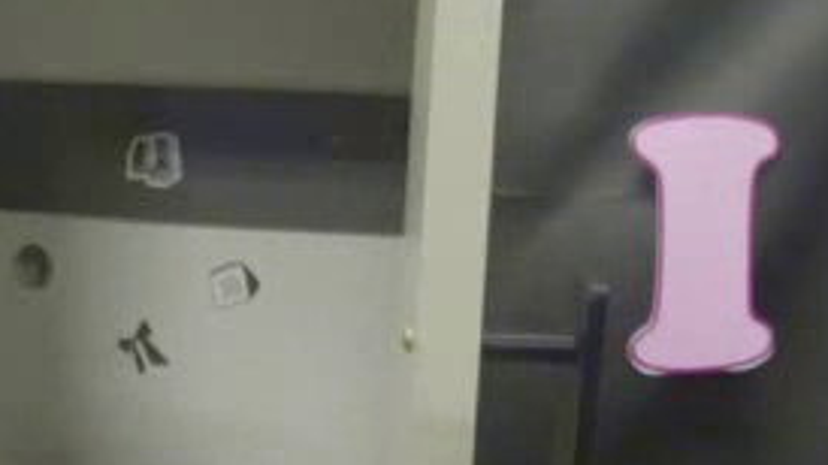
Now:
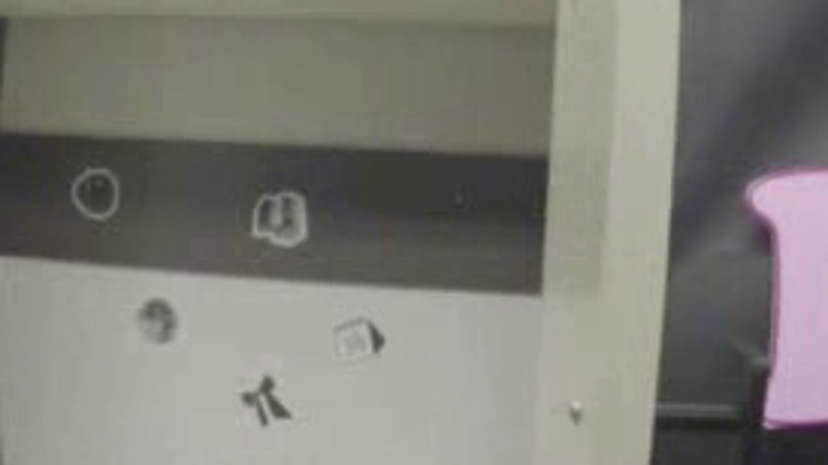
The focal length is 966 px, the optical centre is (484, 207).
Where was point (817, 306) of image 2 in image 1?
[700, 252]
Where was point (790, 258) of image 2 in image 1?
[673, 203]
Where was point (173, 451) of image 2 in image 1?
[50, 399]
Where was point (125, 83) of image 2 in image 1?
out of view
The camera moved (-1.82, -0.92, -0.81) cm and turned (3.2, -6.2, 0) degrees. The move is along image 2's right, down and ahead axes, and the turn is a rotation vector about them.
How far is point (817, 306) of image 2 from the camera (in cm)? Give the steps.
Same point in image 1: (700, 252)
Lens distortion: too large to triangulate
Estimated depth ≈ 98.6 cm
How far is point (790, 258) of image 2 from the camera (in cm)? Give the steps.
Same point in image 1: (673, 203)
Lens distortion: too large to triangulate
Estimated depth ≈ 98.8 cm
